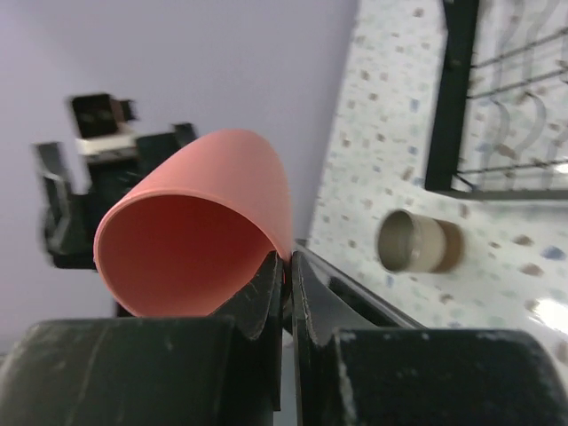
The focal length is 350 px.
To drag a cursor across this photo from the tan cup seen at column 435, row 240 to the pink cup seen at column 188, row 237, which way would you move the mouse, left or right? left
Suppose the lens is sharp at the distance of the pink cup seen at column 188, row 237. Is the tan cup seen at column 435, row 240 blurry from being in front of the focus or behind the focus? behind the focus
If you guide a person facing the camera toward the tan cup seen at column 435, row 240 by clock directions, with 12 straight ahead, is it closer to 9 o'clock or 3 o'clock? 9 o'clock
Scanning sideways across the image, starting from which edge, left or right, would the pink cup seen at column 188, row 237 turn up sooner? left
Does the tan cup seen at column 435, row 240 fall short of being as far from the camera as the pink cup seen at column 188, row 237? no
